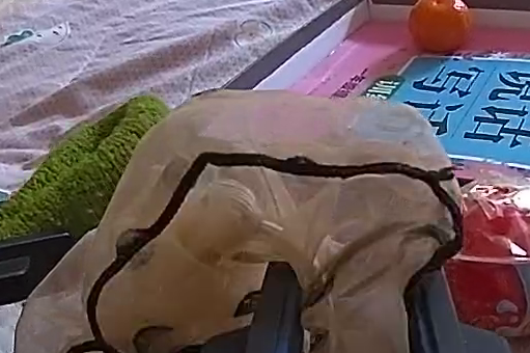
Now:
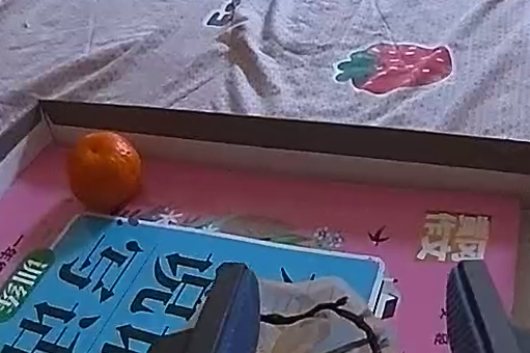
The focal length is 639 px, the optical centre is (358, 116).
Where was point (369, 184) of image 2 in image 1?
out of view
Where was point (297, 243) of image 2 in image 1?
out of view
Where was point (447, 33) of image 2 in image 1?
out of view
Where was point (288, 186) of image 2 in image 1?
out of view
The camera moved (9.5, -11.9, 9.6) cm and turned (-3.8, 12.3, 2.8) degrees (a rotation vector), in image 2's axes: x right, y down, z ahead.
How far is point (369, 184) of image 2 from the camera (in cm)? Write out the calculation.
Same point in image 1: out of view, so can't triangulate
Estimated depth ≈ 31.7 cm
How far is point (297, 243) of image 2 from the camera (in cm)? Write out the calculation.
Same point in image 1: out of view, so can't triangulate
Estimated depth ≈ 28.9 cm
